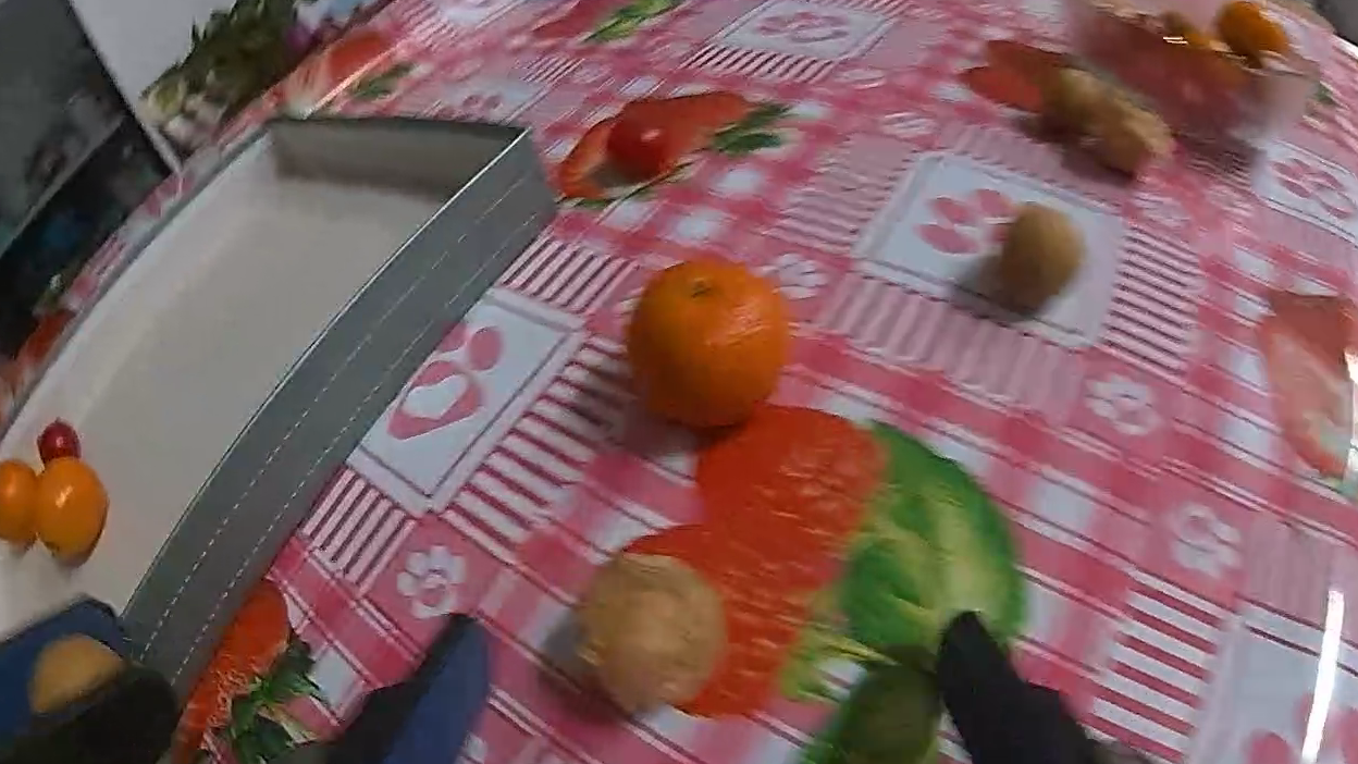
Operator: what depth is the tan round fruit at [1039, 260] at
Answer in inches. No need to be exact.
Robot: 6 inches
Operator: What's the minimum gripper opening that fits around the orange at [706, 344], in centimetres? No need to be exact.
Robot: 3 centimetres
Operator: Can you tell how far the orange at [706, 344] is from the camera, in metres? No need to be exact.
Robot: 0.14 metres
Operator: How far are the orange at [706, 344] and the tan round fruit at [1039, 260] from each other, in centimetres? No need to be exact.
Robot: 9 centimetres
